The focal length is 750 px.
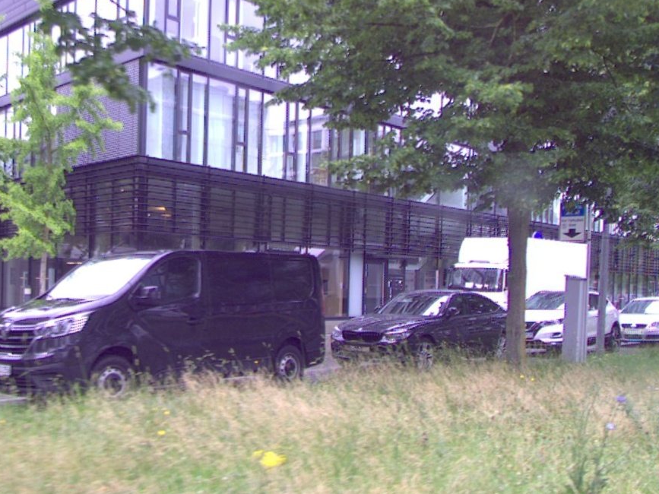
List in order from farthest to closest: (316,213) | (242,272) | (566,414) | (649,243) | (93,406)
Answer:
(316,213)
(649,243)
(242,272)
(566,414)
(93,406)

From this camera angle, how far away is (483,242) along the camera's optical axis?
3033cm

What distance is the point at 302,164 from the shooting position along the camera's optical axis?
29.1 meters

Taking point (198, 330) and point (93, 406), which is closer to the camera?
point (93, 406)

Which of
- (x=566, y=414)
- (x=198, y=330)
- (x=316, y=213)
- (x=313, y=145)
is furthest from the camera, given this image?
(x=313, y=145)

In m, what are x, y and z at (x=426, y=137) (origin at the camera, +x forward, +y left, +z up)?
(9.05, -1.06, 1.20)

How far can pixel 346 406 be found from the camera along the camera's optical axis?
282 inches

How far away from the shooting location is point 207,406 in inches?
272

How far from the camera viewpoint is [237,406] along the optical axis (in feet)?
22.9

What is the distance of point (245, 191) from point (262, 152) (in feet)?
8.17

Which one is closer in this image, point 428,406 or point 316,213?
point 428,406

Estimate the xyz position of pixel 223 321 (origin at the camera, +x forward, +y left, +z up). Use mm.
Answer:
(9750, 1394, -929)

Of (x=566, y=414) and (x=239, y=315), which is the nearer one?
(x=566, y=414)

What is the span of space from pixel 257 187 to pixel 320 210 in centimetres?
264

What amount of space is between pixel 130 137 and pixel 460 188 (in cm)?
1580

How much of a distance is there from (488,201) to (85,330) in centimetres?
496

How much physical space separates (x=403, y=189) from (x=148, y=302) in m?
3.40

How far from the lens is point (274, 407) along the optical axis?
7.10m

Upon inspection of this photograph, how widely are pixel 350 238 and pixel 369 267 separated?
1594 mm

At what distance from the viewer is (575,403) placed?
808 centimetres

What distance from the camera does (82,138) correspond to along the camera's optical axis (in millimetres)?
20633

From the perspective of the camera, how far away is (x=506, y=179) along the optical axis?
9.11m

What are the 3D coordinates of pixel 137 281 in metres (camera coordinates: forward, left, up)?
(8.77, 2.28, -0.39)
